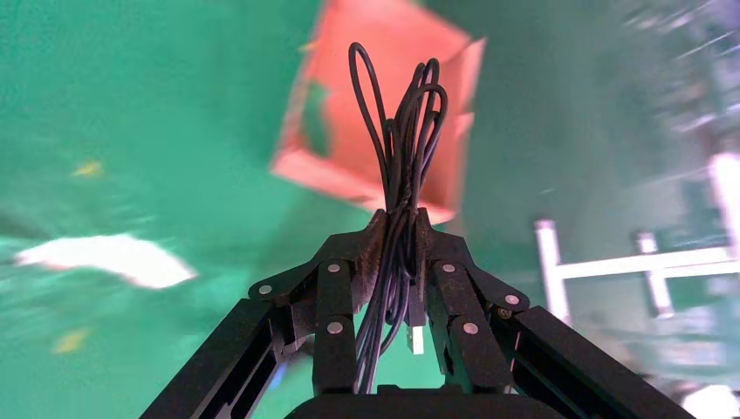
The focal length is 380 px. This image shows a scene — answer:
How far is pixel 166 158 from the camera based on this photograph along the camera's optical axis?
1.034 feet

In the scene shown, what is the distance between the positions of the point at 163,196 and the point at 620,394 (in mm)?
325

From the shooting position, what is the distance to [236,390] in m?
0.077

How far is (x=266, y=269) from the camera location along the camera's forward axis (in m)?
0.339

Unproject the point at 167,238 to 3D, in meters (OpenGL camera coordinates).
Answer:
(-0.164, -0.020, -0.303)

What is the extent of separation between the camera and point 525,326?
0.088 metres

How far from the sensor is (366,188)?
349 millimetres

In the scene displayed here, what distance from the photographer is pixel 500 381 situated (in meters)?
0.071

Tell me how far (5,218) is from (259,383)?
11.07 inches

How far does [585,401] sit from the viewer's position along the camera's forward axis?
0.246 feet

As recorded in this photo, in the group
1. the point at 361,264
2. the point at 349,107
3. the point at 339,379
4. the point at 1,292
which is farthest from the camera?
the point at 349,107

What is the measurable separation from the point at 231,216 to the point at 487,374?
299 mm

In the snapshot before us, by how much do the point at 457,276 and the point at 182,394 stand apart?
71 millimetres

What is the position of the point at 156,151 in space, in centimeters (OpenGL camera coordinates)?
(-17.8, 5.1, -31.2)

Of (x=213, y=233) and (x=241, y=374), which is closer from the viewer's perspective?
(x=241, y=374)

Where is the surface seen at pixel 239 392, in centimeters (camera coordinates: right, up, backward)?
(-2.8, -3.7, -7.8)

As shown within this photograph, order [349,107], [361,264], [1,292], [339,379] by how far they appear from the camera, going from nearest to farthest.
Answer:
[339,379], [361,264], [1,292], [349,107]

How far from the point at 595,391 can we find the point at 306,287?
73 millimetres

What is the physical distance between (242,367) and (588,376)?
0.070 m

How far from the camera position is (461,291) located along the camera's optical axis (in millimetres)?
99

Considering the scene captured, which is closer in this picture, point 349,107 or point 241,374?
point 241,374

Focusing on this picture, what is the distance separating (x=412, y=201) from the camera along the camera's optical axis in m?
0.149

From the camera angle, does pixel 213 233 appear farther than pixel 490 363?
Yes
